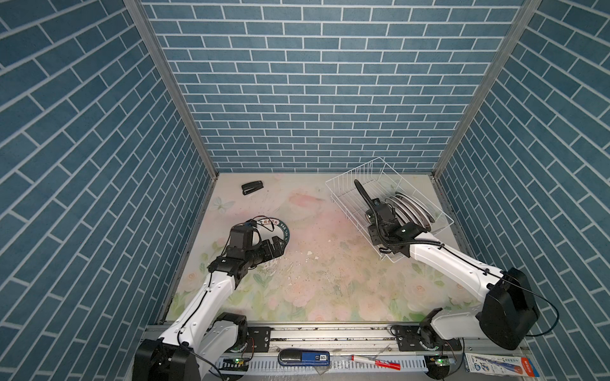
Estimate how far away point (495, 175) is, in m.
0.865
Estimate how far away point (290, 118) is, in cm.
102.7
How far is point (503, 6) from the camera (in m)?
0.729
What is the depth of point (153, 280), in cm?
80.5
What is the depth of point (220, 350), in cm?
56.8
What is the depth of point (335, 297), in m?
0.839
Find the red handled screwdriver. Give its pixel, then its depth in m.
(385, 364), 0.704 m
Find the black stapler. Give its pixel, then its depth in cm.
(248, 188), 113.5 cm
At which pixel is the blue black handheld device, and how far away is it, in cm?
(294, 357), 67.8 cm
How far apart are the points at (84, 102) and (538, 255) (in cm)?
130.1
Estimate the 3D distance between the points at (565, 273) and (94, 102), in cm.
130.6
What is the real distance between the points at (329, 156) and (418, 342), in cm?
84.2
